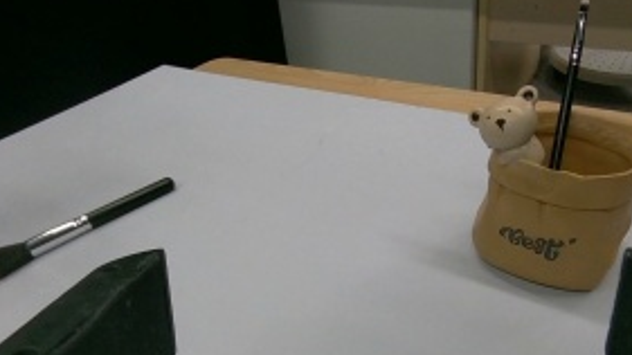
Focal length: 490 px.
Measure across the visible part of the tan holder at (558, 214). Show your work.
Physical span ≈ 9.8 cm
Edges: (530, 281), (587, 113)
Apparent span = √((587 − 530)² + (281 − 113)²) = 177 px
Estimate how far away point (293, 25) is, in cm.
174.7
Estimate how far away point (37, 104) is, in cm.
109.6
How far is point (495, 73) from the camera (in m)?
1.602
